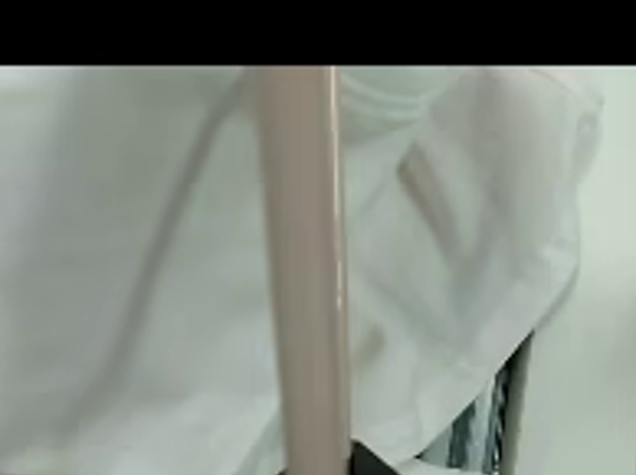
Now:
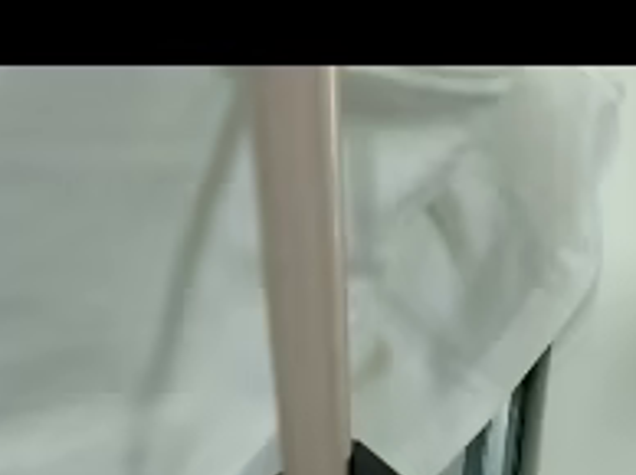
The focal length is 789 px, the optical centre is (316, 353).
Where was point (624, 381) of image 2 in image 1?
[598, 366]
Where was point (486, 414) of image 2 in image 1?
[472, 393]
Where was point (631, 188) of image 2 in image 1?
[609, 190]
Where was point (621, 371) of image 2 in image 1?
[596, 357]
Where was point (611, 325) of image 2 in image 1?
[588, 316]
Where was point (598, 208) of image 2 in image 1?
[578, 208]
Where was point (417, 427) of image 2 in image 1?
[409, 404]
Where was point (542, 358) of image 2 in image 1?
[524, 343]
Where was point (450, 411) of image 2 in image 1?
[439, 390]
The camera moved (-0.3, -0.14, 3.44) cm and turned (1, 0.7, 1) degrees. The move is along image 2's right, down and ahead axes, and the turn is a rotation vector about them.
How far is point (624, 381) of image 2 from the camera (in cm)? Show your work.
Match in image 1: (598, 366)
Lens distortion: small
Corrected for the turn = (598, 366) rotated by (-1, -0.7, -1) degrees = (588, 375)
Shift in x = 588 − 624 = -36 px
Pixels from centre = 588 − 316 = 272 px
Depth = (focal length × move right − pixels from centre × move ahead) / shift = (789 × (-0.3) − 272 × 3.44) / (-36) = (-236.7 − 935.68) / (-36) = -1172.38 / (-36) = 32.6 cm
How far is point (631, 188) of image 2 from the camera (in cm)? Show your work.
Match in image 1: (609, 190)
Lens distortion: small
Corrected for the turn = (609, 190) rotated by (-1, -0.7, -1) degrees = (594, 200)
Shift in x = 594 − 631 = -37 px
Pixels from centre = 594 − 316 = 278 px
Depth = (focal length × move right − pixels from centre × move ahead) / shift = (789 × (-0.3) − 278 × 3.44) / (-37) = (-236.7 − 956.32) / (-37) = -1193.02 / (-37) = 32.2 cm
